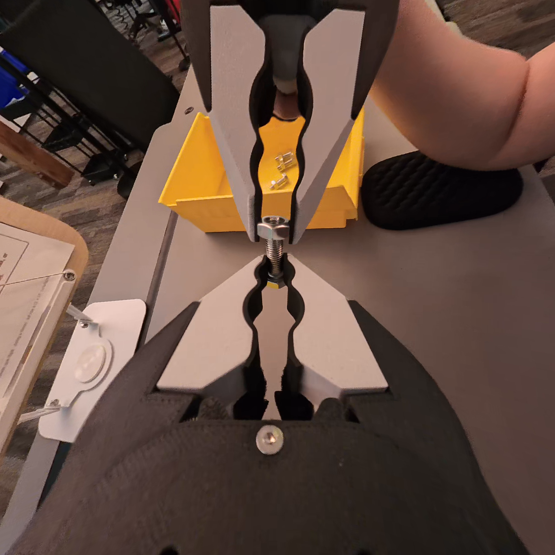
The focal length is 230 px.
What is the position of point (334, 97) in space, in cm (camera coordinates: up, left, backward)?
(8.2, -2.6, -10.6)

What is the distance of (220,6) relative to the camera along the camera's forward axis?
0.332 ft

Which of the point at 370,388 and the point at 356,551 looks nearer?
the point at 356,551

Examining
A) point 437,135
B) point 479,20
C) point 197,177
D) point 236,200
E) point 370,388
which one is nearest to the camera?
point 370,388

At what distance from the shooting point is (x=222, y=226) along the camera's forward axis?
409 millimetres

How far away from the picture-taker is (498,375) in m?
0.23

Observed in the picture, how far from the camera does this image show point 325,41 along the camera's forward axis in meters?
0.10

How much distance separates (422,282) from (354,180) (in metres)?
0.16

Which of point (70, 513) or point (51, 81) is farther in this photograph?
point (51, 81)

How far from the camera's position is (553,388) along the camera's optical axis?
21.7 cm

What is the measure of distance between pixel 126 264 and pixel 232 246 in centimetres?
24.9

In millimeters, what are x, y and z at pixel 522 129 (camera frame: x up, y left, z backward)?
(148, -244, -231)

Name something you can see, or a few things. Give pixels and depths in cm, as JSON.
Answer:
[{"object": "yellow plastic bin", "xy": [195, 186], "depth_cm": 42.8}, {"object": "grey desk", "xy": [420, 300], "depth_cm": 28.3}, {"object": "threaded silver steel bolt", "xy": [273, 255], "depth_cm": 13.2}, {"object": "silver hexagonal steel nut", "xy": [273, 229], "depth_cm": 11.9}]

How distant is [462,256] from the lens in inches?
11.33

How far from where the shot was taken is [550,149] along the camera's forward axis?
0.23 meters

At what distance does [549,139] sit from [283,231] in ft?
0.99

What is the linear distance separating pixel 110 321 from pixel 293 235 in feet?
1.48

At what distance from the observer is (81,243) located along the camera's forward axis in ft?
1.07
